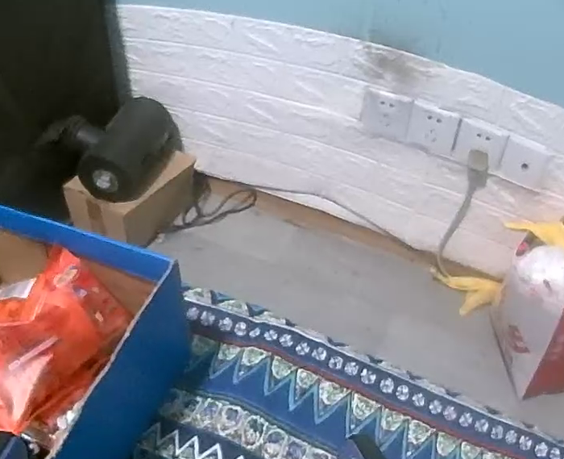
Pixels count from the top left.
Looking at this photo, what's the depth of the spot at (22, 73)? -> 73.5 cm
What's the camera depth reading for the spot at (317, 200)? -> 102.5 cm
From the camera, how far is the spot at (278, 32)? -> 82.3 cm
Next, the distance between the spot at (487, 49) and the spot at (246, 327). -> 58.8 cm
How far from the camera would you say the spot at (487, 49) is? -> 69.3 cm
